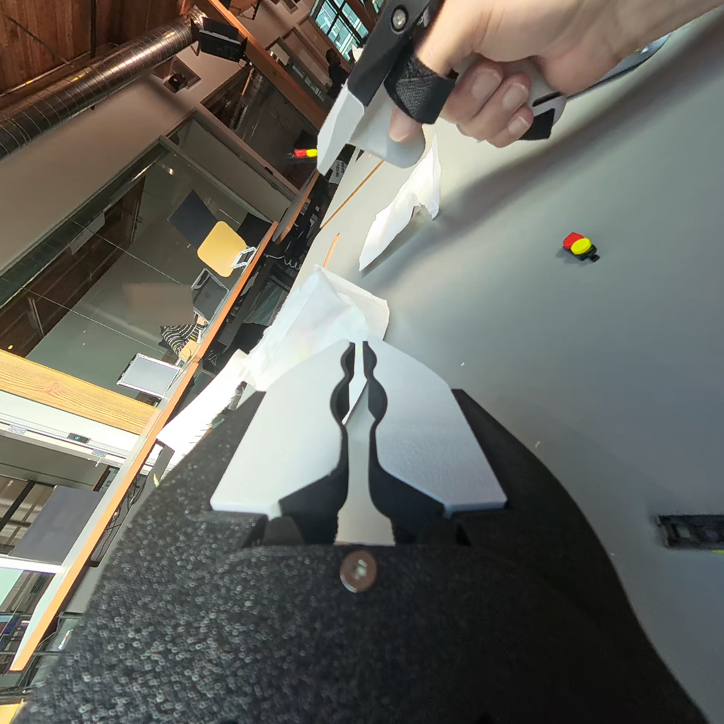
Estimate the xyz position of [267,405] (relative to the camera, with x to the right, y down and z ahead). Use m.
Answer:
(-0.028, 0.013, 0.090)

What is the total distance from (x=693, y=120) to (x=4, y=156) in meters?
4.033

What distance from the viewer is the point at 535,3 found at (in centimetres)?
13.5

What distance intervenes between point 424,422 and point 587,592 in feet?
0.146

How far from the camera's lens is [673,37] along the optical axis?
0.185 m

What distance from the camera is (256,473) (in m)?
0.070

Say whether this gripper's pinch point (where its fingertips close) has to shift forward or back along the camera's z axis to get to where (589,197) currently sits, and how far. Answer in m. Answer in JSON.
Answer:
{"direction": "forward", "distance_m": 0.031}

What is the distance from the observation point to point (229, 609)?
45 millimetres

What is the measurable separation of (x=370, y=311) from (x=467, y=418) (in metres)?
0.186

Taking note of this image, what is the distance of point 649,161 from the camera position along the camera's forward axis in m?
0.156

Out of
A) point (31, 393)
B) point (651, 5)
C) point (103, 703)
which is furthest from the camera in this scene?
point (31, 393)

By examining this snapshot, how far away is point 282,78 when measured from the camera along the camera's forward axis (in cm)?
420.6

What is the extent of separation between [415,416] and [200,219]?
2314mm

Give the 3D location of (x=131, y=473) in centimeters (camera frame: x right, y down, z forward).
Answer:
(-100.4, 48.6, 132.0)

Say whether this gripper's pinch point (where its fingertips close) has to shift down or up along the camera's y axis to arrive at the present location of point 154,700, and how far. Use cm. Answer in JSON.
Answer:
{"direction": "down", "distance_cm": 5.1}

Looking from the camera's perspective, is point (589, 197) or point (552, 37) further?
point (589, 197)

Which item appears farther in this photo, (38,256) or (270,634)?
(38,256)

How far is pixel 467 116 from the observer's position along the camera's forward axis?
0.617 feet

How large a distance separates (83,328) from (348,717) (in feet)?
13.911

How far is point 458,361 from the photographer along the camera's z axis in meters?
0.190

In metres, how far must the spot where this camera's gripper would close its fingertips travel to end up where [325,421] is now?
0.066

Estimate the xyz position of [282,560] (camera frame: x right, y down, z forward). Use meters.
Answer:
(-0.013, 0.033, 0.051)

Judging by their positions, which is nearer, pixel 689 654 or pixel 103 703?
pixel 103 703

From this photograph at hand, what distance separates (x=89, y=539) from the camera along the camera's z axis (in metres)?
1.184

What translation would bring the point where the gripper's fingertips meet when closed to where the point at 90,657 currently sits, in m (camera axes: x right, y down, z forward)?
(-0.039, 0.052, -0.100)

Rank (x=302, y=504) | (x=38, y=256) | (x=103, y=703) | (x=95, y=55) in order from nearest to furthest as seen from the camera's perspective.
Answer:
(x=103, y=703) < (x=302, y=504) < (x=38, y=256) < (x=95, y=55)

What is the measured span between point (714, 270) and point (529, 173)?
159 millimetres
